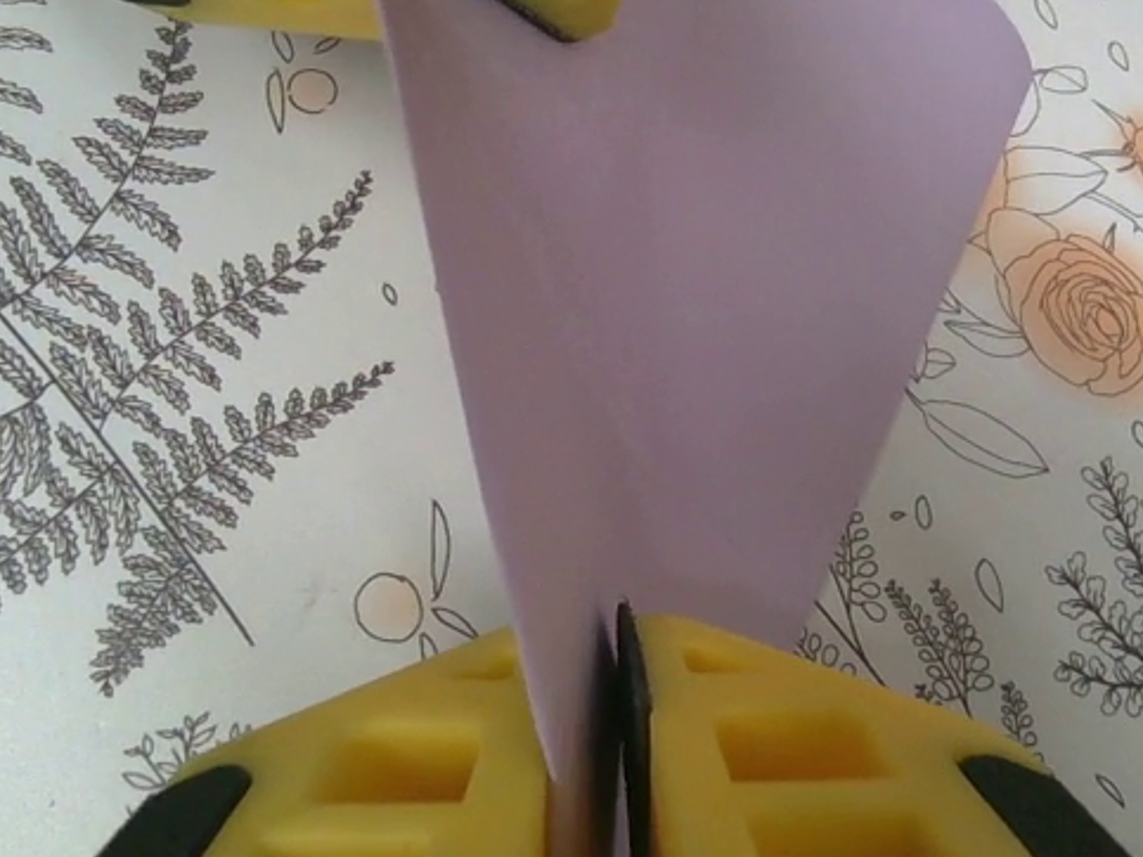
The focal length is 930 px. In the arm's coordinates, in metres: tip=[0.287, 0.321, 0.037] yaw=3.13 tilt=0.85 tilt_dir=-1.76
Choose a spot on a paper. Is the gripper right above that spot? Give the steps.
Paper: at (704, 261)
Spot straight below the gripper: (603, 659)
Gap right in the image ≈ 0.017 m
Gap up in the image ≈ 0.050 m
Image right, in the arm's axes = (cos(yaw), sin(yaw)) = (cos(3.13), sin(3.13)) = (-1.000, 0.012)
Image up, in the arm's axes = (-sin(yaw), cos(yaw)) = (-0.012, -1.000)
Move = gap right × image right + gap up × image up = 0.017 × (-1.000, 0.012) + 0.050 × (-0.012, -1.000) = (-0.018, -0.050) m
Target = tip + move = (0.287, 0.321) + (-0.018, -0.050) = (0.269, 0.271) m
Length of the move = √((-0.018)² + (-0.050)²) = 0.053 m
Lined up (within 0.02 m)? 0.053 ≥ 0.02, so no
